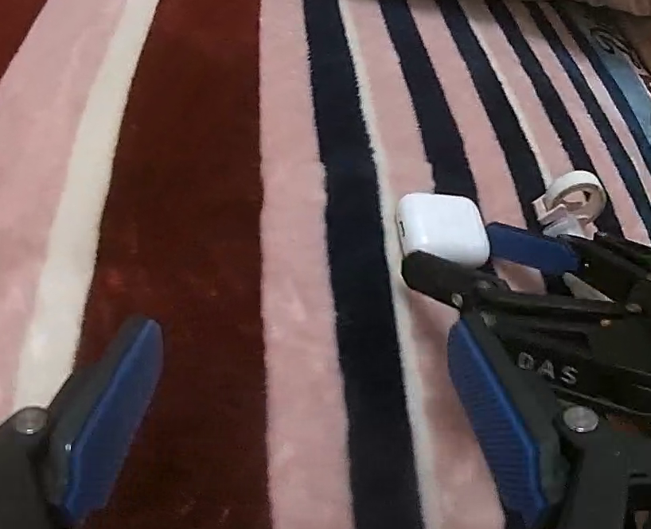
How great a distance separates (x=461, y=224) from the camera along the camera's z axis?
0.249 metres

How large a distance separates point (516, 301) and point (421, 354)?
0.197 feet

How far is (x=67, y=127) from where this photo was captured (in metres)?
0.212

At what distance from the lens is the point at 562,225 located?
27.6 centimetres

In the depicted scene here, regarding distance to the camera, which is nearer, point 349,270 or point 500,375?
point 500,375

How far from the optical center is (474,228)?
0.820 feet

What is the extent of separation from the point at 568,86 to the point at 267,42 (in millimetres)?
300

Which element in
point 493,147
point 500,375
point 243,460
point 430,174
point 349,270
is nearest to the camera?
point 500,375

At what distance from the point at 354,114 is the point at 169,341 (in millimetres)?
177

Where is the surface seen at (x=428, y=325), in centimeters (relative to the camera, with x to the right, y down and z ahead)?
(4.9, 3.0, 23.1)

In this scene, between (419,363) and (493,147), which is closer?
(419,363)

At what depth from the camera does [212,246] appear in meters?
0.212

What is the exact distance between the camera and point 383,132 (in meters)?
0.286

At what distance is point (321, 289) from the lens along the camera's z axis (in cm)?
22.0

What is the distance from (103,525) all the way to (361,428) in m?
0.108

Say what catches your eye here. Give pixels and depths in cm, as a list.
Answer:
- case (443,228): 24.5 cm
- tape roll (574,196): 28.2 cm

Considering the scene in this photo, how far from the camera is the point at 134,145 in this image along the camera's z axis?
0.727ft

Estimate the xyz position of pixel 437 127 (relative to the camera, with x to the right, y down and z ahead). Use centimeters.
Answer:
(7.4, -8.8, 30.6)
